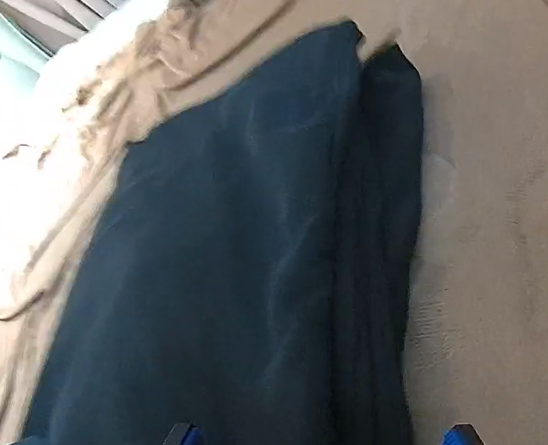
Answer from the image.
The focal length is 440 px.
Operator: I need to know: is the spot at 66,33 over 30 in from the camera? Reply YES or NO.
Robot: YES
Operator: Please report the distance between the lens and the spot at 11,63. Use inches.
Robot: 61.4 in
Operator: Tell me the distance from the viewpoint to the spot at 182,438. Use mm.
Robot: 100 mm
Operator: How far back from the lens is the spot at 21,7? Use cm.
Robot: 138.9 cm
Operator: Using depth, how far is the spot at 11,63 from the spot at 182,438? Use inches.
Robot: 77.0 in
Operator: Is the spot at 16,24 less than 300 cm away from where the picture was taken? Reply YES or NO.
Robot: YES
